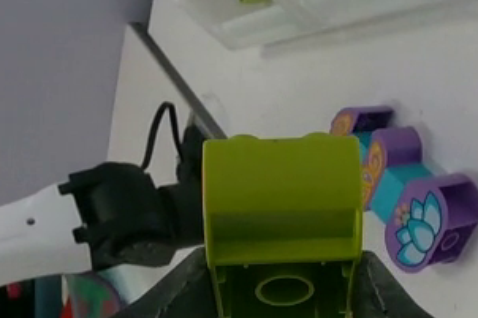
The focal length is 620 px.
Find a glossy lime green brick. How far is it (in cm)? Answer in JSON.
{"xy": [284, 198], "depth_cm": 12.0}
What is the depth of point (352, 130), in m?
0.407
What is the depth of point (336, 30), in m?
0.454
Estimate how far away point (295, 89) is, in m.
0.505
